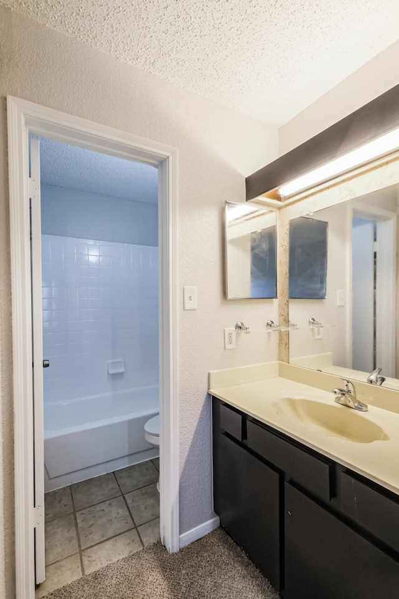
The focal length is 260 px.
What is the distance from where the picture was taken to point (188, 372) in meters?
1.44

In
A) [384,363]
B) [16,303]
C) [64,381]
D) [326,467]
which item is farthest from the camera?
[64,381]

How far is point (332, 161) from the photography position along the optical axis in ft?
3.89

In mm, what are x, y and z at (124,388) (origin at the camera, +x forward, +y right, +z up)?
(2883, -812, -965)

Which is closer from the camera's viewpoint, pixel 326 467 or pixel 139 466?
pixel 326 467

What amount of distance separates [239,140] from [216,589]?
2.33 m

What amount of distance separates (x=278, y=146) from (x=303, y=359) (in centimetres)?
142

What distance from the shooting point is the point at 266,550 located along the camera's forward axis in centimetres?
114

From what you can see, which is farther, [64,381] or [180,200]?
[64,381]

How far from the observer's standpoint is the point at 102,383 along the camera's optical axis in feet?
9.11

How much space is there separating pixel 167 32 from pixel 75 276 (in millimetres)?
2096

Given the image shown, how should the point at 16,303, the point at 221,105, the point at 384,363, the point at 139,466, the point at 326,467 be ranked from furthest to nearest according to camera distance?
the point at 139,466 → the point at 221,105 → the point at 384,363 → the point at 16,303 → the point at 326,467

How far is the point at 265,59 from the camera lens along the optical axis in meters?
1.26

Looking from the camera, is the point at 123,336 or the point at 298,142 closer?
the point at 298,142

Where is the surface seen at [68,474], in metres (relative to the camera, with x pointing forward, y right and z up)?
(1.95, -0.96, -1.29)

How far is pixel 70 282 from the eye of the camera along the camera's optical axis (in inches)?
103

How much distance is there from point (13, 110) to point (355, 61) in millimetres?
1545

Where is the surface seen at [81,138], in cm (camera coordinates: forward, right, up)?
(121, -54, 73)

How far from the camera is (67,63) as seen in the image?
114 cm

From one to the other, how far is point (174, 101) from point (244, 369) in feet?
5.04

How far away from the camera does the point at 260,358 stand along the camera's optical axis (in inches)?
66.5

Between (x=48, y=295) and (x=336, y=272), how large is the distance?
245 cm

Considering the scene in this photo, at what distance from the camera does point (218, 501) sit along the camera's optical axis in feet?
4.85
